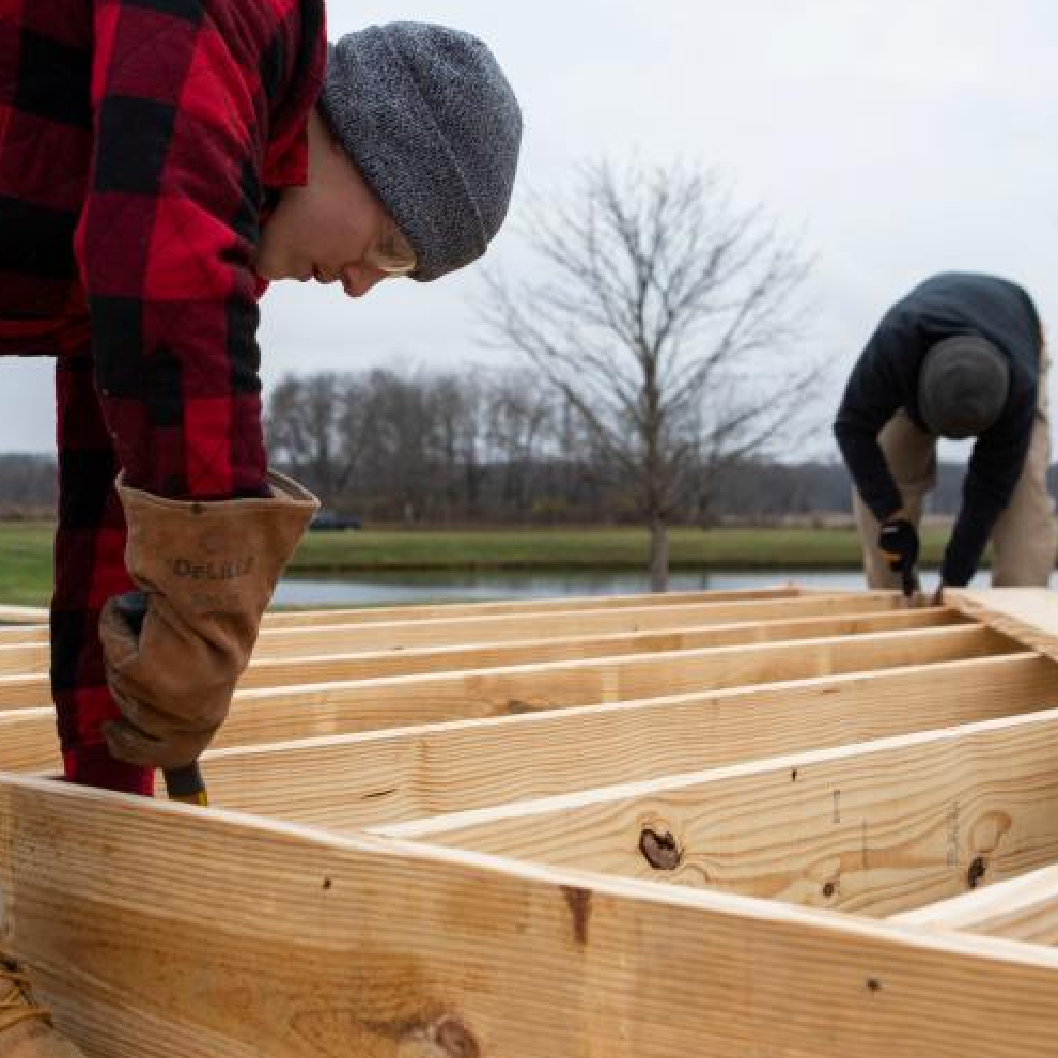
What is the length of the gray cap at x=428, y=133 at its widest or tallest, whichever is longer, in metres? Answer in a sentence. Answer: It's about 0.24 metres long.
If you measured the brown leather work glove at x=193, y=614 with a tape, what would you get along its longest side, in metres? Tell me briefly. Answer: Roughly 0.27 metres.
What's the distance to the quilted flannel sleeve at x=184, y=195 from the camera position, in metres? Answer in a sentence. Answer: I'd say 1.49 metres.
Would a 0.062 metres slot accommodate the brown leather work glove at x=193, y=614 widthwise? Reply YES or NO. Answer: NO
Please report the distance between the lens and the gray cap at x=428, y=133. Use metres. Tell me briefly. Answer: 1.71 metres, roughly.
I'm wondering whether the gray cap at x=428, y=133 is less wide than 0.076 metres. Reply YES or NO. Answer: NO
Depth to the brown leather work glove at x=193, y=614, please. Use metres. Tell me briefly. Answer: 1.53 metres, roughly.
